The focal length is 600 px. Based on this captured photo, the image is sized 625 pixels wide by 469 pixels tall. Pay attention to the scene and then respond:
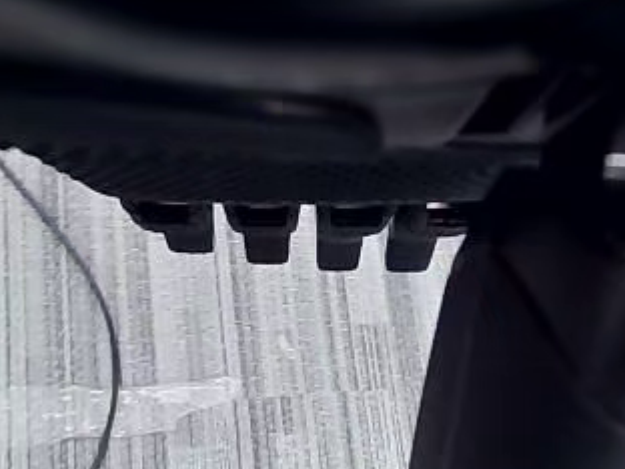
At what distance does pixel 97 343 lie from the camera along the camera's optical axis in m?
0.58

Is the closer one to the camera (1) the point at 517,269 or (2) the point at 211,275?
(1) the point at 517,269

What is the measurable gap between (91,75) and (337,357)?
616 millimetres

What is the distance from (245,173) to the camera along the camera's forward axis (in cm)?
5.9

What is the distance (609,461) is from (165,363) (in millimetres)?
588

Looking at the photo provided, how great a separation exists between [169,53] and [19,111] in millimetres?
14

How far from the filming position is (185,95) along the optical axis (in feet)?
0.16

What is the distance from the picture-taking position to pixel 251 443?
22.99 inches

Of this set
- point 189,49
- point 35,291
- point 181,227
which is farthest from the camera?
point 35,291

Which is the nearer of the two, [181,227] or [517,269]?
[517,269]

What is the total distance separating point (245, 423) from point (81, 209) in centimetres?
28.1

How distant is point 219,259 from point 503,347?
0.61m

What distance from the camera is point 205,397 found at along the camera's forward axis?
0.59 meters

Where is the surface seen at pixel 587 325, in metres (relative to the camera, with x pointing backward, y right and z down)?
(-0.043, 0.020, 0.007)

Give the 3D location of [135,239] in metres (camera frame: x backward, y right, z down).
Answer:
(-0.632, -0.187, 0.006)

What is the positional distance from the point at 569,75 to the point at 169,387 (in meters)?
0.59

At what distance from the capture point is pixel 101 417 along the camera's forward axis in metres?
0.56

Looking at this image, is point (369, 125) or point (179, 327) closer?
point (369, 125)

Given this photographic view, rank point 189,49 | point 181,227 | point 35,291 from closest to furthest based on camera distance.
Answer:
1. point 189,49
2. point 181,227
3. point 35,291

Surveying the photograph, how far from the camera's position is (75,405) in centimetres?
55.7

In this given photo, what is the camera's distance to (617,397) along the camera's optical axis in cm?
4.1

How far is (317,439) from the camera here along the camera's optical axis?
0.60m

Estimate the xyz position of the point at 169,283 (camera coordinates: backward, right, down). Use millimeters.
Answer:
(-624, -151, 52)
